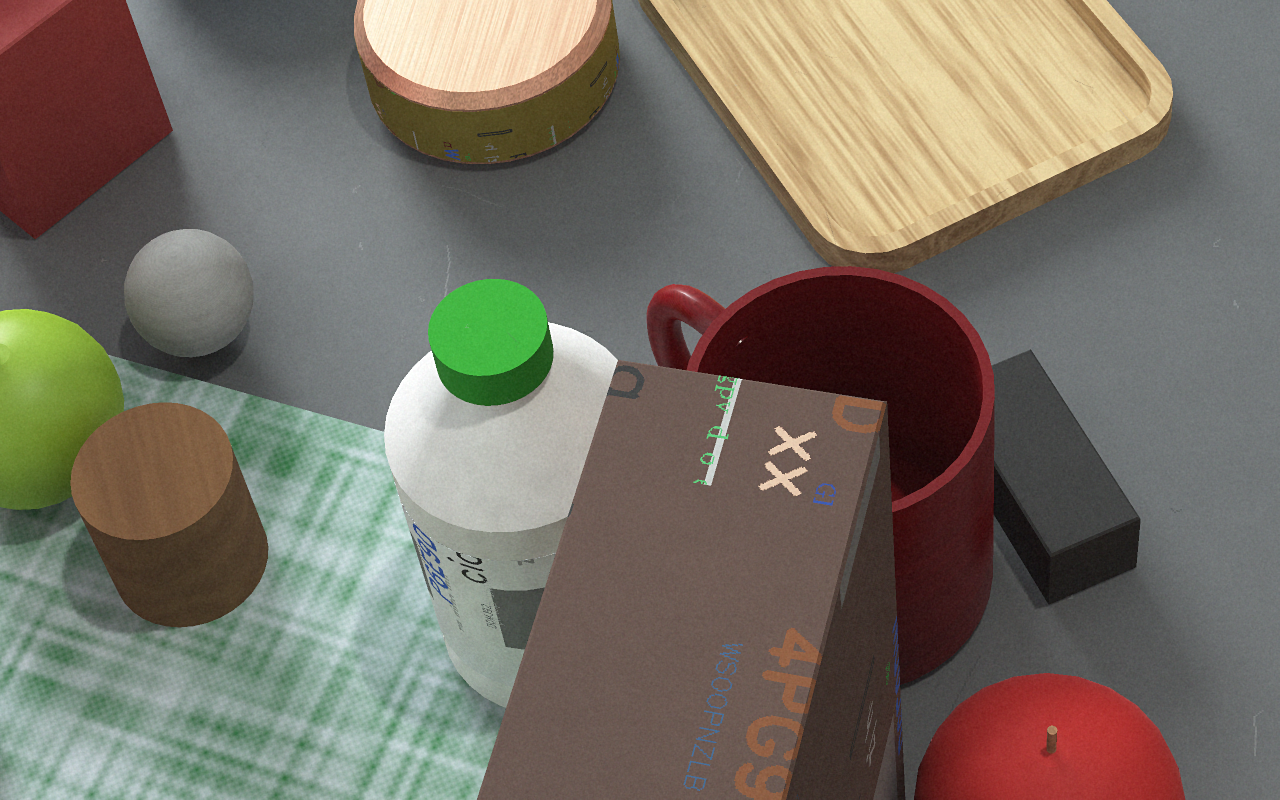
Q: Estimate the camera's range to the cylinder at pixel <170, 514>.
A: Approx. 78.1 centimetres
Q: Which object, the ball at pixel <188, 292> or the bottle at pixel <493, 465>, has more distance to the camera?
A: The ball
Q: Estimate how far from the lens the block at pixel <1055, 487> is.
A: Approx. 78.6 centimetres
Q: which one is more distant pixel <436, 455> or pixel <1115, 139>
A: Pixel <1115, 139>
Q: Depth check: which is nearer the camera, pixel <1268, 783> or pixel <775, 268>?
A: Pixel <1268, 783>
